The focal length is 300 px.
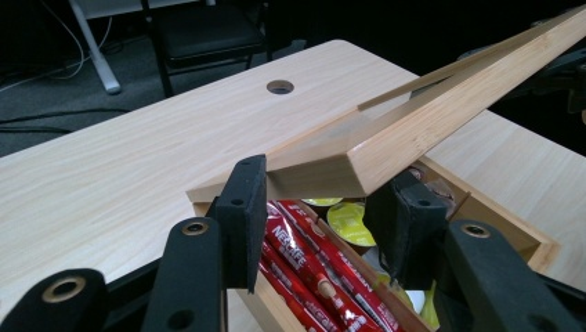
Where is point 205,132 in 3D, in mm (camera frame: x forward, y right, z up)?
(448, -131, 51)

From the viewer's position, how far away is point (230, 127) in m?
0.458

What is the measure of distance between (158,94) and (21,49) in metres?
0.613

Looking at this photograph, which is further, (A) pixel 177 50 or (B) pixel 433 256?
(A) pixel 177 50

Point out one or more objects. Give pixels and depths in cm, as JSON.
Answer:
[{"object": "lid", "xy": [415, 130], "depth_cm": 8.7}, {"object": "red packets", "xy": [311, 270], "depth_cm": 22.4}]

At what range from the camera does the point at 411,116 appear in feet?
0.283

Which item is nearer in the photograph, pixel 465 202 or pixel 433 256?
pixel 433 256

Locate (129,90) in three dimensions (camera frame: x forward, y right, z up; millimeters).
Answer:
(1622, -891, 411)

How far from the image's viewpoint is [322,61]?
2.038 ft

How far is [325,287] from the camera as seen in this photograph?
0.216 meters

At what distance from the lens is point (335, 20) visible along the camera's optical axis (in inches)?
51.30

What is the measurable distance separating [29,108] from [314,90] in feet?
5.383

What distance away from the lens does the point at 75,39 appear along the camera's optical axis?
169.7 centimetres

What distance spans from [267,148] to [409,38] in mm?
866

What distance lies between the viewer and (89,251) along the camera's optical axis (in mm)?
309

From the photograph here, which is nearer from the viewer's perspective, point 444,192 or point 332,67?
point 444,192

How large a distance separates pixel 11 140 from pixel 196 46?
96.2 cm

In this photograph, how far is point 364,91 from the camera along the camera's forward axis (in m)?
0.547
